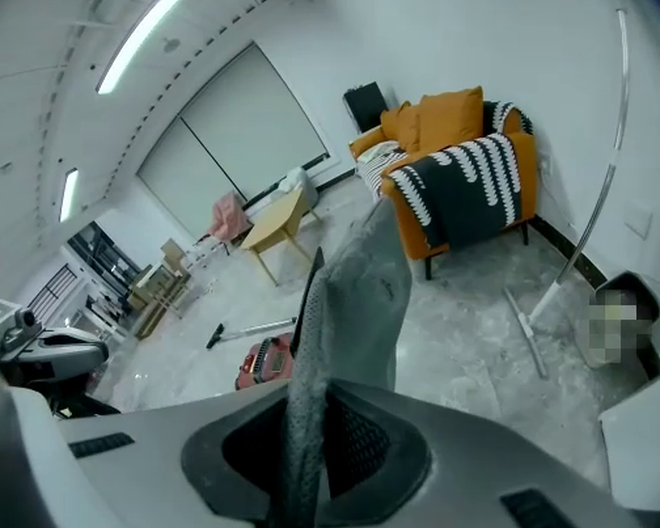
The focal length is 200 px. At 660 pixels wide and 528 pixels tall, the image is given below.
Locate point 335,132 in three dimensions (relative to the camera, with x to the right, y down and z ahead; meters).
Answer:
(0.119, -1.947, 2.725)

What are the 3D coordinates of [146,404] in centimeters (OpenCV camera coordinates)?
(-193.2, 145.7, 127.0)

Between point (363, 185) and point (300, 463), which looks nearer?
point (300, 463)

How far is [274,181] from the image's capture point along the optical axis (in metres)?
3.360

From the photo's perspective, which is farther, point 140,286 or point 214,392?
point 140,286

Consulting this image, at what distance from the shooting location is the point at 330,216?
2.232 meters

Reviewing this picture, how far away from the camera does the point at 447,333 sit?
73.6cm

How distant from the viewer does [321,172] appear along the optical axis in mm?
3119

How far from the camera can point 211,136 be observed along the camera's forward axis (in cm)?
282.0

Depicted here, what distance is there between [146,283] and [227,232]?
5.025 feet

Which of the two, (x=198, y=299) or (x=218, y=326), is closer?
(x=218, y=326)

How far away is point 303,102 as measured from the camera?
2507 mm

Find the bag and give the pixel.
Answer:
(360,296)

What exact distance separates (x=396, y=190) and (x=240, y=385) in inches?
33.25

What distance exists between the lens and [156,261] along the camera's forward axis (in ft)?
13.896

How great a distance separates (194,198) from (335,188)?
2.882 metres

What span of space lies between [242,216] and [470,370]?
366.5 centimetres

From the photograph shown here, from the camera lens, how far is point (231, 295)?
2.045 meters
